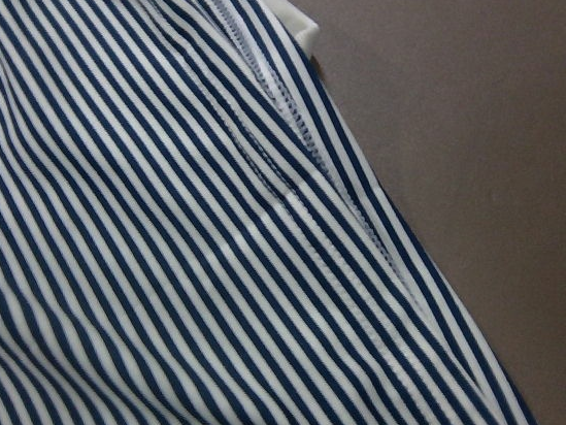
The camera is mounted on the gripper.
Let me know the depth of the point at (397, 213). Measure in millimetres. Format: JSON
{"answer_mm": 180}
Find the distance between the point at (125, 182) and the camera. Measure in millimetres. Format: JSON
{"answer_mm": 186}
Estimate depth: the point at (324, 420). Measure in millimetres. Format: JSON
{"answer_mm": 158}
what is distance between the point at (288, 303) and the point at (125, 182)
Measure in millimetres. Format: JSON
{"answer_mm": 79}
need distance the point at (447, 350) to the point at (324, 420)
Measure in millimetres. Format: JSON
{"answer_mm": 48}
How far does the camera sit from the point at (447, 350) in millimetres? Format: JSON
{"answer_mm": 162}
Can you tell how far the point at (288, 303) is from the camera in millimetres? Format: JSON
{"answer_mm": 171}
